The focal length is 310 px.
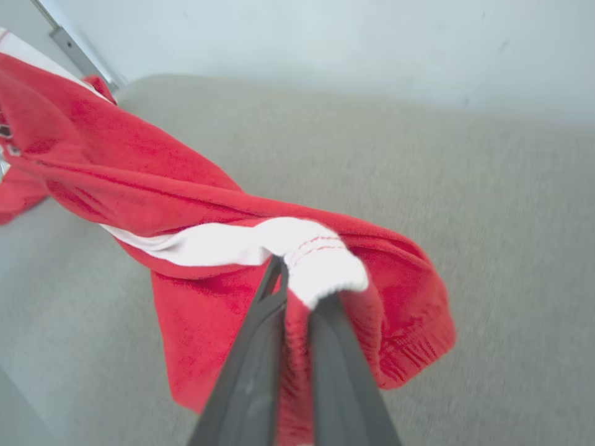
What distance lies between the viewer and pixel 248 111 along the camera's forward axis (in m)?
0.478

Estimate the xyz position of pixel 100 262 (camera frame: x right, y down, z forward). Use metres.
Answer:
(-0.229, 0.047, 0.355)

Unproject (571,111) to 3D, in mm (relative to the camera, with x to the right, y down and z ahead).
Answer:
(348, -142, 363)

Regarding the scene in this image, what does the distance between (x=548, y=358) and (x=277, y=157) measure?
327 millimetres

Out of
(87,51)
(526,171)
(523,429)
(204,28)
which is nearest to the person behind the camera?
(523,429)

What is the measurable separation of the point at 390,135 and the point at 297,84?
0.285 meters

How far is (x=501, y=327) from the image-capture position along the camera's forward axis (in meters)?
0.216

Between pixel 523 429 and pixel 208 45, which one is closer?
pixel 523 429

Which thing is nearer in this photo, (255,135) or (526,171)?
(526,171)

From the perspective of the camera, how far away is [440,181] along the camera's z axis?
12.18 inches

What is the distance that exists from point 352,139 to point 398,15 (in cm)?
18.0

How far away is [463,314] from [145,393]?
0.274 metres

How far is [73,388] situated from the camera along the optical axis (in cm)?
29.4

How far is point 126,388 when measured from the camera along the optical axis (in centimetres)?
27.3

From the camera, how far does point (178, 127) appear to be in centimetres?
50.3

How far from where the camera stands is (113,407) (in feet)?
0.888

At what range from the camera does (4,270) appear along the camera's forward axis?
0.419 metres

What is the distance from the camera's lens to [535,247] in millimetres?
246

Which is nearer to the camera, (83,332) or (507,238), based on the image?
(507,238)

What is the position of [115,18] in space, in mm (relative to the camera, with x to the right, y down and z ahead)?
(-433, -488, 708)

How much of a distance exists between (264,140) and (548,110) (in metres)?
0.377

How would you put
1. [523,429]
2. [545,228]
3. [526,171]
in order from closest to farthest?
1. [523,429]
2. [545,228]
3. [526,171]

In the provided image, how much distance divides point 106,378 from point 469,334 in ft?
1.051
